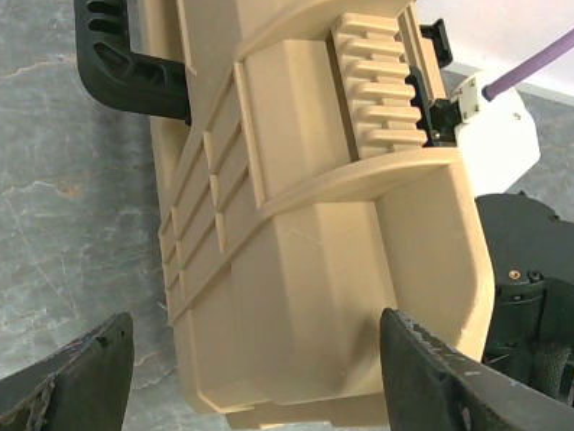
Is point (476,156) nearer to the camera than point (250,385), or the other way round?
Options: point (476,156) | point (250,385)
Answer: point (250,385)
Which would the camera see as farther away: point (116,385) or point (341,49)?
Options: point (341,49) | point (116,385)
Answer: point (341,49)
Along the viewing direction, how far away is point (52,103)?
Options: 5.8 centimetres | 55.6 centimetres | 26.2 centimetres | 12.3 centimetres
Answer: 55.6 centimetres
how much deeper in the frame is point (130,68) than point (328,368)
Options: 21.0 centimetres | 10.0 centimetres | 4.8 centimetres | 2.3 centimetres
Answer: 10.0 centimetres
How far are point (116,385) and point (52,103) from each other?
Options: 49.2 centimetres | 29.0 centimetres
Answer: 49.2 centimetres
